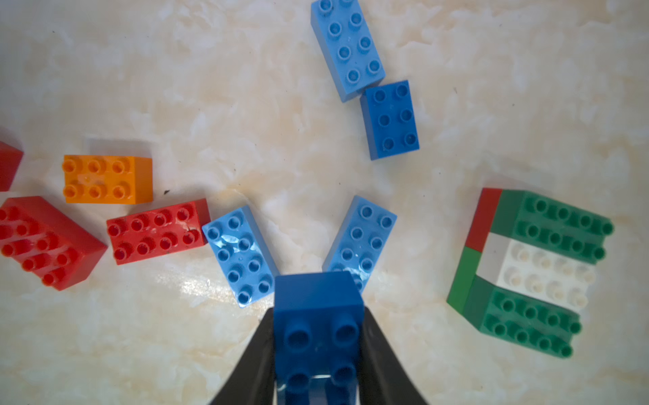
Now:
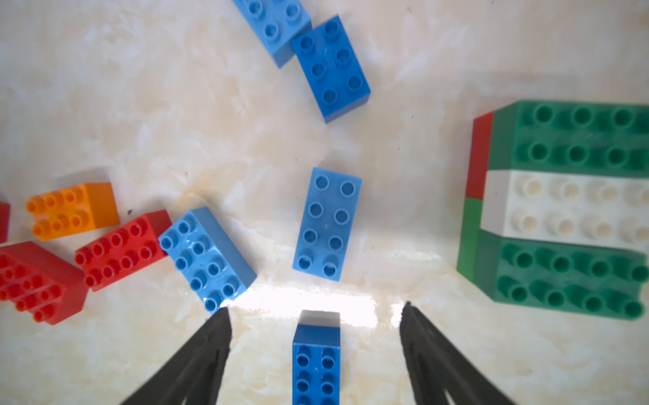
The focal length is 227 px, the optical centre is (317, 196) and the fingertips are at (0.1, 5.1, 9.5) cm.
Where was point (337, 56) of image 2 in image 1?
[401, 113]
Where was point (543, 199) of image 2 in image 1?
[528, 265]
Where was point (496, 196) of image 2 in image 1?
[495, 254]
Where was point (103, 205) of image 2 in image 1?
[143, 180]
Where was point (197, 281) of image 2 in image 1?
[234, 274]
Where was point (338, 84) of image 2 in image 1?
[397, 136]
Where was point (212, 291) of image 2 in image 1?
[244, 285]
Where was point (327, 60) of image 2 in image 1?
[392, 113]
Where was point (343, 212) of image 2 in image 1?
[379, 241]
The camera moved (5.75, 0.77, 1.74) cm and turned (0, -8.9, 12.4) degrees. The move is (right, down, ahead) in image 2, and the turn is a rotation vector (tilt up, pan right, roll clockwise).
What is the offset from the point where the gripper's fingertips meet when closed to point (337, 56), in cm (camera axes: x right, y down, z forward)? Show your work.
In image 1: (401, 113)
Lens distortion: small
Without the rotation = (401, 113) rotated by (0, 8.9, -12.4) degrees = (422, 86)
Disparity in x = 422 - 337 = 85 px
Pixels from centre = 422 - 317 = 105 px
Depth = (focal length * move right - pixels from centre * move ahead) / disparity = (227 * 5.75 - 105 * 1.74) / 85 = (1305.25 - 182.7) / 85 = 1122.55 / 85 = 13.2 cm
Right of the camera: about 1.1 cm
Down from the camera: about -7.6 cm
Offset = (right, down, depth) - fingertips = (1.1, -7.6, 13.2) - (0.1, 5.1, 9.5) = (1.0, -12.7, 3.7) cm
Would closing now pinch that exact spot? no
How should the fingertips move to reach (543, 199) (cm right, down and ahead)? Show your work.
In image 1: (528, 265)
Lens distortion: small
Without the rotation = (528, 265) rotated by (0, 8.9, -12.4) degrees = (618, 218)
Disparity in x = 618 - 543 = 75 px
Pixels from centre = 618 - 317 = 301 px
Depth = (focal length * move right - pixels from centre * move ahead) / disparity = (227 * 5.75 - 301 * 1.74) / 75 = (1305.25 - 523.74) / 75 = 781.51 / 75 = 10.4 cm
Right of the camera = (x - centre x) * depth / focal length = (543 - 317) * 10.4 / 227 = 10.4 cm
Down from the camera = (y - centre y) * depth / focal length = (199 - 196) * 10.4 / 227 = 0.1 cm
Offset = (right, down, depth) - fingertips = (10.4, 0.1, 10.4) - (0.1, 5.1, 9.5) = (10.3, -5.0, 0.9) cm
Would closing now pinch that exact spot? no
